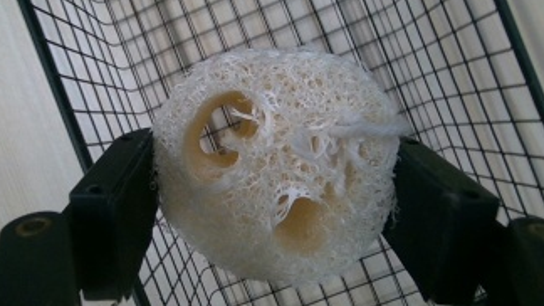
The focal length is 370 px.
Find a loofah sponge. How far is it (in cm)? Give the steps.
Location: (279, 200)
Opposite edges: (154, 144), (391, 182)
Size in the image = sqrt((391 - 154)^2 + (182 - 144)^2) = 240 px
True size: about 5.8 cm
Distance = focal length * true size / size in the image = 370 * 5.8 / 240 = 8.9 cm
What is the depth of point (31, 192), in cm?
20.8
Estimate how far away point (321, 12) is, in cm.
19.3
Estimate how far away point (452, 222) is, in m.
0.067
